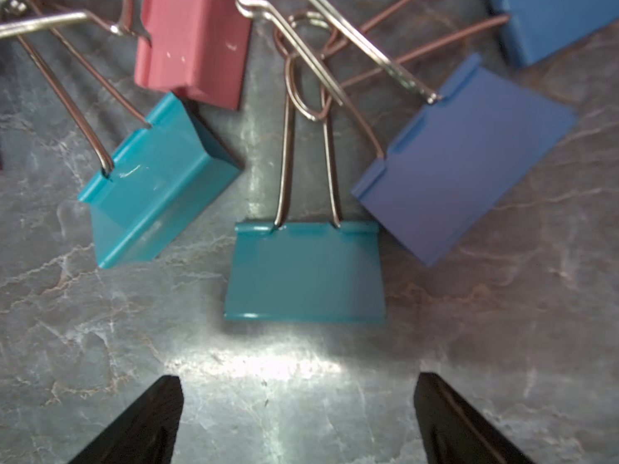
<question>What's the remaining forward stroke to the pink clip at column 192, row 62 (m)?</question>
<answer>0.036</answer>
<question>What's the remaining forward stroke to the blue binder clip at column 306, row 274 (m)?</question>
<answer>0.016</answer>
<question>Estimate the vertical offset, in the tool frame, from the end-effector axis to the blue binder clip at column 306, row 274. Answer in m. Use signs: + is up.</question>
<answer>0.035</answer>
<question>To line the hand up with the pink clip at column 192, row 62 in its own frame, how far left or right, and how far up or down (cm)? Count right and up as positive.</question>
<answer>[-3.2, 9.4]</answer>
